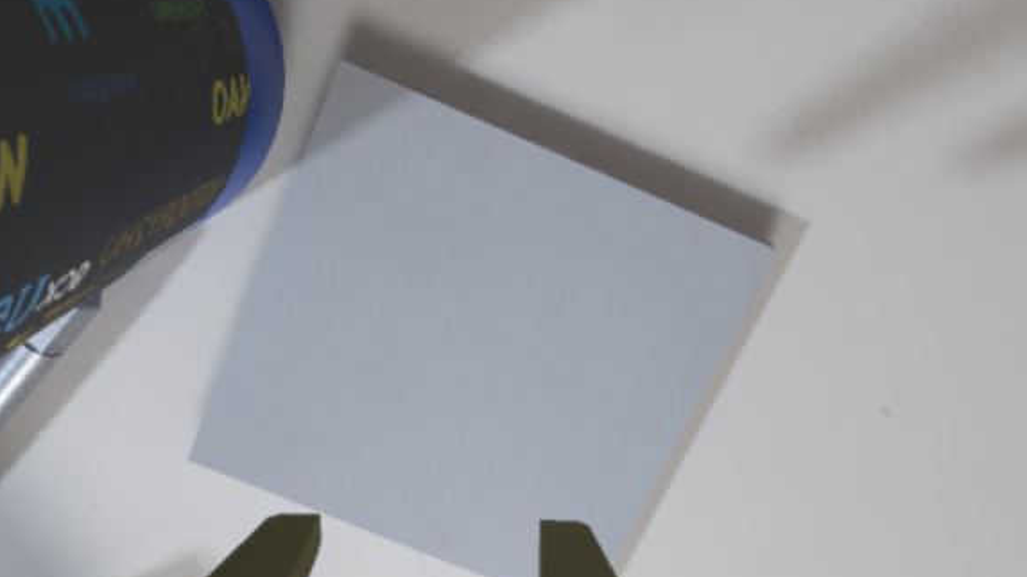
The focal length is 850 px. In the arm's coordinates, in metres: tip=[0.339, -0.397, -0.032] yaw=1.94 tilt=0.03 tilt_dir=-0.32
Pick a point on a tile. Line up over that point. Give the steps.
Tile: pixel (470, 334)
Going straight down, the gripper lands at: (467, 372)
Error right in the image: about 0.000 m
Error up in the image: about 0.005 m
Image right, in the arm's axes = (cos(yaw), sin(yaw)) = (cos(1.94), sin(1.94)) = (-0.361, 0.933)
Image up, in the arm's axes = (-sin(yaw), cos(yaw)) = (-0.933, -0.361)
Move = error right * image right + error up * image up = 0.000 * (-0.361, 0.933) + 0.005 * (-0.933, -0.361) = (-0.005, -0.002) m
Target = tip + move = (0.339, -0.397) + (-0.005, -0.002) = (0.334, -0.399) m
Length of the move = sqrt((-0.005)^2 + (-0.002)^2) = 0.005 m
Already lined up (within 0.02 m)? 0.005 < 0.02, so yes
